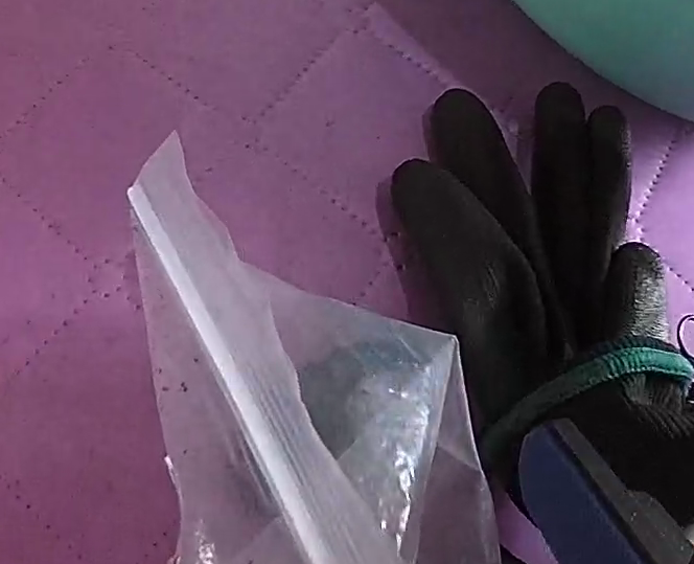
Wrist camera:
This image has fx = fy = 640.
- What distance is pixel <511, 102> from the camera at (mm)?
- I'd estimate 210 millimeters.
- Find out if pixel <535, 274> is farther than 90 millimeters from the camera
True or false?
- true
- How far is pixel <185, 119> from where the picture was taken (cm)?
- Depth: 18.7 centimeters.
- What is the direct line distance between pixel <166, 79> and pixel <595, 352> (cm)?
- Looks like 14.8 centimeters.
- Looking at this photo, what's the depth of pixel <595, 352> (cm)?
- Pixel <595, 352> sits about 14.2 centimeters away.
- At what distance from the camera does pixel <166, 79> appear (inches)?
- That's 7.5 inches.
